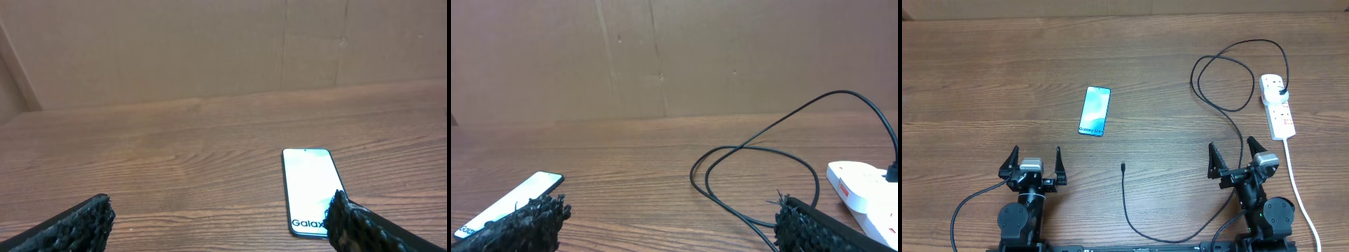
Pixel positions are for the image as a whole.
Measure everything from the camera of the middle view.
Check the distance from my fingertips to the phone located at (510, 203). 0.412 m
